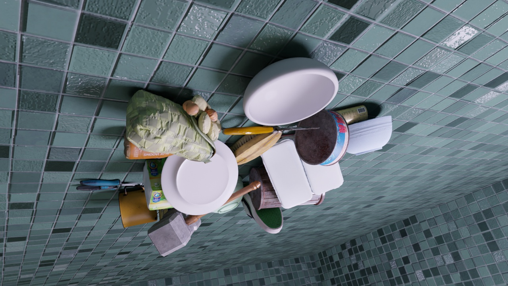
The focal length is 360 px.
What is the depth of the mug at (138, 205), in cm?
102.5
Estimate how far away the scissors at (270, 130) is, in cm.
77.5
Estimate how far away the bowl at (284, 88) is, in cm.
67.2
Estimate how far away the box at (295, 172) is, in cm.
96.0
